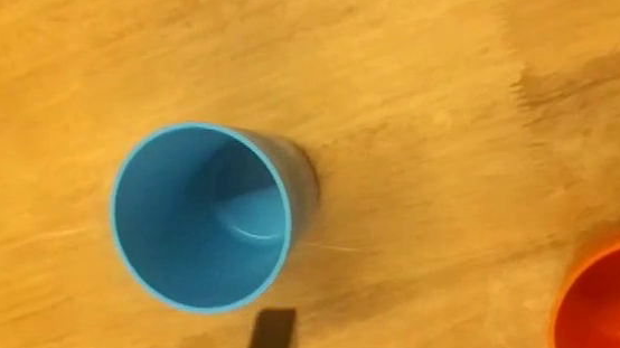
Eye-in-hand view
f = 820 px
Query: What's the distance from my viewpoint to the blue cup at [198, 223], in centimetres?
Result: 39.7 cm.
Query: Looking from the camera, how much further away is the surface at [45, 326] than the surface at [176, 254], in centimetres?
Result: 8.6 cm.
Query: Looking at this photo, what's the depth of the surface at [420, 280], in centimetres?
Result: 39.5 cm.
